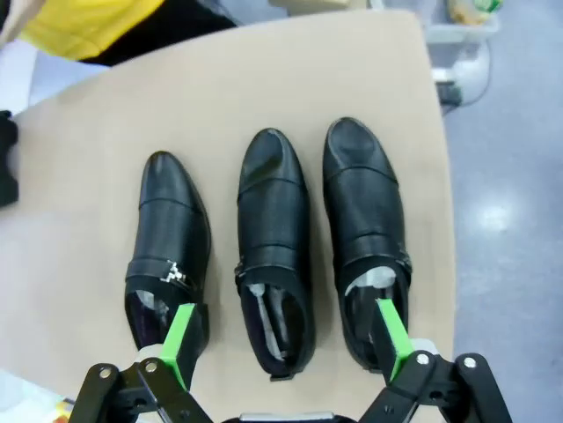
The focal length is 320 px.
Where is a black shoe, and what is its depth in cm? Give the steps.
Location: (362, 198)
Edge pixels: (333, 247), (404, 238)
Apparent size = √((404 - 333)² + (247 - 238)²) = 72 px
Real size ≈ 7.1 cm
Depth = focal length · real size / apparent size = 320 · 7.1 / 72 = 31.6 cm
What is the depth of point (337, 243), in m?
0.311
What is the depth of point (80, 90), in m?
0.441
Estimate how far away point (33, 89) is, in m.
1.610
